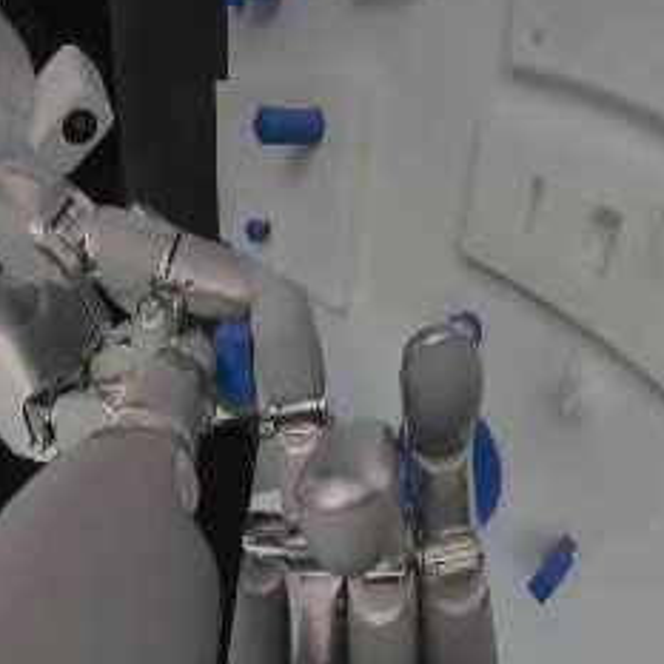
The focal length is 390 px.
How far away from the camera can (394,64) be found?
0.182m

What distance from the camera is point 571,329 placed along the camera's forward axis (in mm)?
147

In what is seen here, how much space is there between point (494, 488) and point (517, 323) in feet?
0.194

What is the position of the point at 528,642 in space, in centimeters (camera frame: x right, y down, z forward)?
(11.2, 11.8, 16.9)

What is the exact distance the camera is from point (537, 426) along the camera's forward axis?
0.163 m

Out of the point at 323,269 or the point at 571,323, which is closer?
the point at 571,323

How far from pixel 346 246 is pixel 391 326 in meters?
0.042

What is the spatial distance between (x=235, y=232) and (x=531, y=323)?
21.5 cm

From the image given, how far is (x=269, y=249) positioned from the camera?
0.270 meters

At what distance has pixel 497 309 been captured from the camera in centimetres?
17.1

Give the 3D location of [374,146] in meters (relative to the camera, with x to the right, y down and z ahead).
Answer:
(0.024, -0.076, 0.201)

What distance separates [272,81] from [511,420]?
20.4 cm

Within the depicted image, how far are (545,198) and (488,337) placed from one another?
0.184 ft

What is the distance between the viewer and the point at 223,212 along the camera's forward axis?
0.996 ft

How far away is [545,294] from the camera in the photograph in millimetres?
147

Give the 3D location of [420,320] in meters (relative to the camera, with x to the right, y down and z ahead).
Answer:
(0.045, -0.006, 0.203)

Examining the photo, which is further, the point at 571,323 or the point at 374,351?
the point at 374,351

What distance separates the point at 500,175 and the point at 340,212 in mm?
87

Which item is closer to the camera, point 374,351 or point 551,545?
point 551,545

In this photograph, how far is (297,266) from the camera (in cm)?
25.1

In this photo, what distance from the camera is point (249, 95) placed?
10.04 inches
